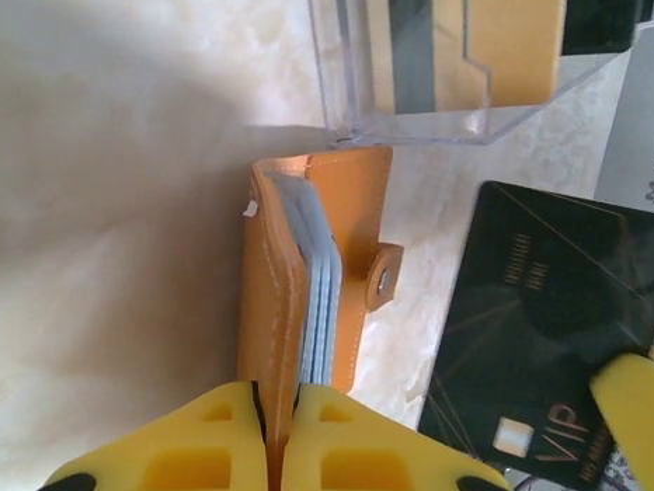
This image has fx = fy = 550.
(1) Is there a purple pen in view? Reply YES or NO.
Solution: NO
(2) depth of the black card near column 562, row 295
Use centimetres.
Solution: 16.1
